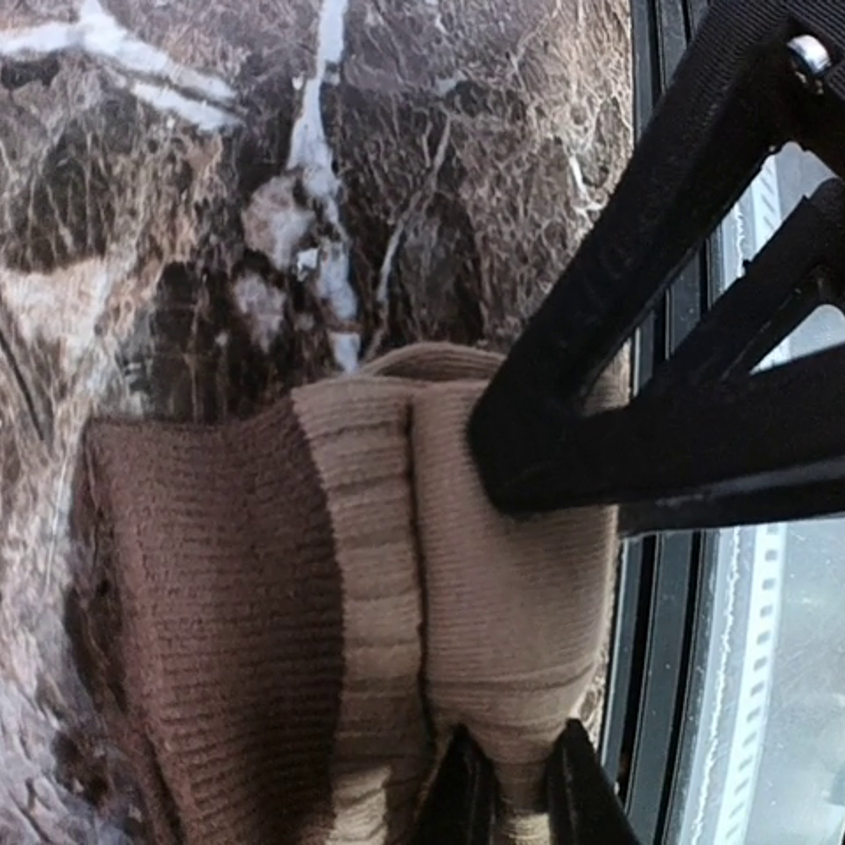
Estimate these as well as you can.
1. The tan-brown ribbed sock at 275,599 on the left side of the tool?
yes
